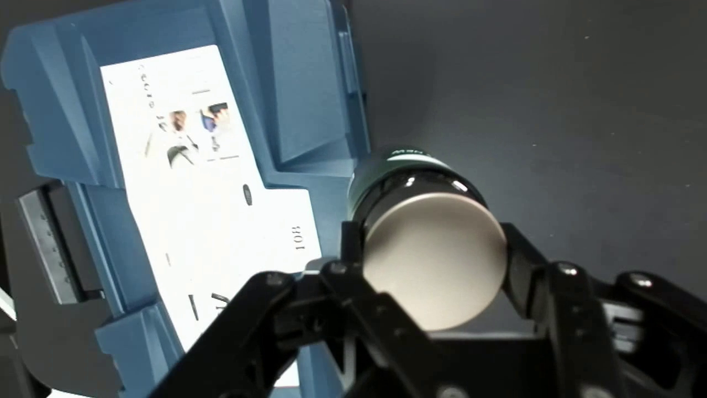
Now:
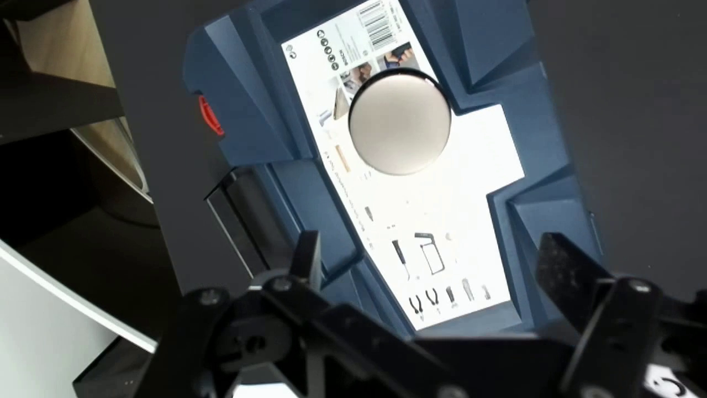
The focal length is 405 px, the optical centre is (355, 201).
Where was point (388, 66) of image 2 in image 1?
[203, 120]
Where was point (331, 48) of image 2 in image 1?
[150, 85]
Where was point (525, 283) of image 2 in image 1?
[312, 374]
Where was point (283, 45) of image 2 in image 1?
[102, 68]
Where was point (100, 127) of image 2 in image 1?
hidden
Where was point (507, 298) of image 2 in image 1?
[296, 384]
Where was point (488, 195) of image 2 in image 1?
hidden
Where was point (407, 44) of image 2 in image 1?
[224, 104]
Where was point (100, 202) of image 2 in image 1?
hidden
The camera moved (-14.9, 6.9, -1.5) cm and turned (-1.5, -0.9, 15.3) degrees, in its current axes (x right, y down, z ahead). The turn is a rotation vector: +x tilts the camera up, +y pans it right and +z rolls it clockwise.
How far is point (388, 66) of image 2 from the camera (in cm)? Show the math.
Same point in image 1: (203, 120)
Lens distortion: small
Corrected for the turn = (203, 120) rotated by (1.5, 0.9, -15.3) degrees = (192, 152)
Shift in x = 192 - 388 = -196 px
Pixels from centre = 192 - 355 = -163 px
Depth = (focal length × move right - pixels from centre × move ahead) / shift = (405 × (-14.9) - (-163) × (-1.5)) / (-196) = (-6034.5 - 244.5) / (-196) = -6279 / (-196) = 32.0 cm
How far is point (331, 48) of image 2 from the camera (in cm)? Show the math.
Same point in image 1: (150, 85)
Lens distortion: small
Corrected for the turn = (150, 85) rotated by (1.5, 0.9, -15.3) degrees = (132, 132)
Shift in x = 132 - 331 = -199 px
Pixels from centre = 132 - 355 = -223 px
Depth = (focal length × move right - pixels from centre × move ahead) / shift = (405 × (-14.9) - (-223) × (-1.5)) / (-199) = (-6034.5 - 334.5) / (-199) = -6369 / (-199) = 32.0 cm
